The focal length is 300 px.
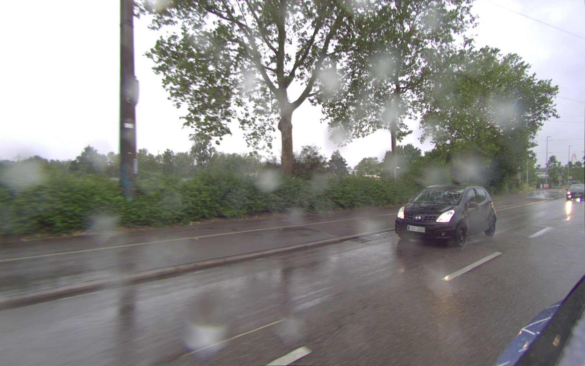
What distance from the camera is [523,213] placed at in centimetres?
1449

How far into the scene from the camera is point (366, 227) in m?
9.81

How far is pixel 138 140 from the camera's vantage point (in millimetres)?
9021

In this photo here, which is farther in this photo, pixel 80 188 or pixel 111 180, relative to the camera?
pixel 111 180

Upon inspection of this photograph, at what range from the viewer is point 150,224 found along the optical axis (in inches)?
351

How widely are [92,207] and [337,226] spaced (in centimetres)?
698

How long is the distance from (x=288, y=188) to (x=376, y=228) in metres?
4.04

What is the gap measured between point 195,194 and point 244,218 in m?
1.91

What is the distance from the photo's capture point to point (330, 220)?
36.8 ft

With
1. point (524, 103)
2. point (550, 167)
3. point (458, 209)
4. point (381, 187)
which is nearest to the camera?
point (458, 209)

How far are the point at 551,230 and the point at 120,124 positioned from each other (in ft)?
44.1

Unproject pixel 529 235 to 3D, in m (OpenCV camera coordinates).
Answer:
(6.77, 1.52, 8.50)

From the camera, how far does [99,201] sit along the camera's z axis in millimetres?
8177

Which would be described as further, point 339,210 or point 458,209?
point 339,210

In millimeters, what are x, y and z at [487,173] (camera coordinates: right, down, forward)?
(20894, -662, 31814)

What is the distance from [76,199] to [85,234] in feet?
2.97

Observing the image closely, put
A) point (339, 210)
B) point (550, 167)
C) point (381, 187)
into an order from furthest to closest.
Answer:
1. point (550, 167)
2. point (381, 187)
3. point (339, 210)

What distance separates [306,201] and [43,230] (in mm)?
8584

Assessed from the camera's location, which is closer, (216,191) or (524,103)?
(216,191)

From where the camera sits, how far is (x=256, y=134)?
628 inches

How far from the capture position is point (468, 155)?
28533mm

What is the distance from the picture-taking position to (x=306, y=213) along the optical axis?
1274 cm

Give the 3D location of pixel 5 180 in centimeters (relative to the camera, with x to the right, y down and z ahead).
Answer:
(-672, 1, 718)
